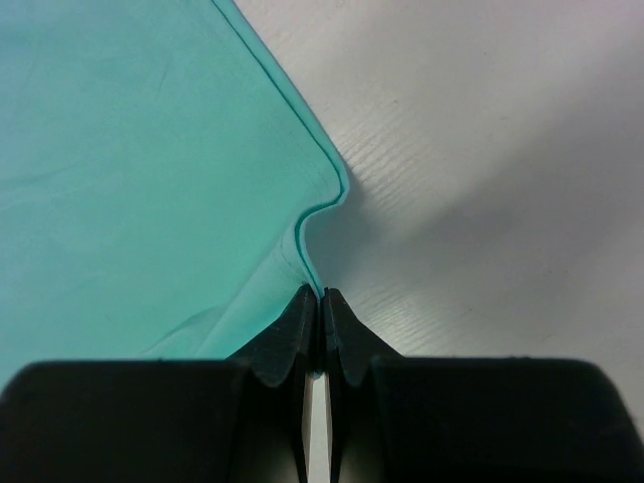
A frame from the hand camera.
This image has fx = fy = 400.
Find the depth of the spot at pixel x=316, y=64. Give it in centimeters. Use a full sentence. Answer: The camera is separated from the spot at pixel x=316, y=64 by 19.2 cm.
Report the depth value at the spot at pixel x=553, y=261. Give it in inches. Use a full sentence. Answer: From the lens, the spot at pixel x=553, y=261 is about 7.1 in away.
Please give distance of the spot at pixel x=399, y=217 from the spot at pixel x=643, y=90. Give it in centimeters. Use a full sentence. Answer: The spot at pixel x=643, y=90 lies at a distance from the spot at pixel x=399, y=217 of about 11.1 cm.
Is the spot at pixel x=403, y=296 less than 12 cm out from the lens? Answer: No
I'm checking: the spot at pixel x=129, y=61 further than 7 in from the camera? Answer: Yes
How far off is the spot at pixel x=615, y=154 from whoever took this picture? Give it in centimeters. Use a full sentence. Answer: Looking through the camera, the spot at pixel x=615, y=154 is about 16.6 cm away.
